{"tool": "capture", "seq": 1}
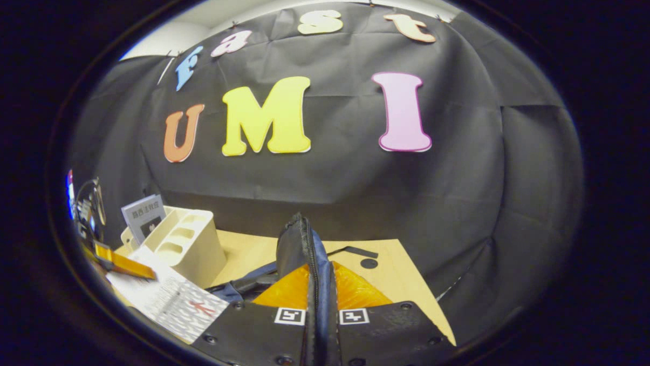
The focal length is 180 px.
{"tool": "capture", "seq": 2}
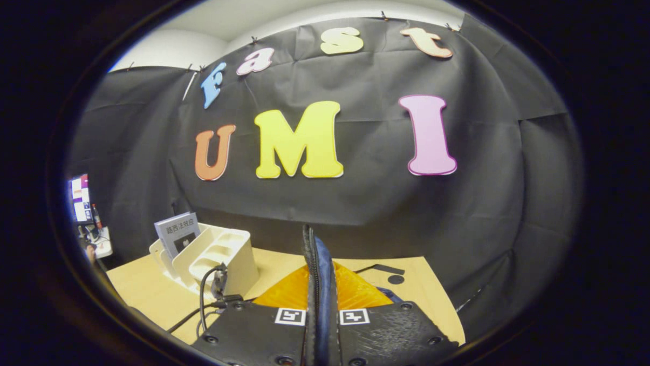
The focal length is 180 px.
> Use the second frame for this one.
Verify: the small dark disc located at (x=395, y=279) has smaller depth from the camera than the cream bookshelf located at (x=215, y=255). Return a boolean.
False
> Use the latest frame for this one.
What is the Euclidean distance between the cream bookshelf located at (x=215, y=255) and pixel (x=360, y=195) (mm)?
482
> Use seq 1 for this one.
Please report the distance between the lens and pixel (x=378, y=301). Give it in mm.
74
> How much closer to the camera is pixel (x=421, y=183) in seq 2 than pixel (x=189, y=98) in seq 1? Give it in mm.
77
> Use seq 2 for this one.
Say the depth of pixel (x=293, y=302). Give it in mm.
75
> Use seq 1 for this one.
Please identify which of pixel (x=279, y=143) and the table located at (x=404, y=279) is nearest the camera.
table located at (x=404, y=279)
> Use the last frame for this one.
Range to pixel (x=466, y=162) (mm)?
435
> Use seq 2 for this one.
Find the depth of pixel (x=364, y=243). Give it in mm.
582
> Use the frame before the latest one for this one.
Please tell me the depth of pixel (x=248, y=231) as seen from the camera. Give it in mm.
637
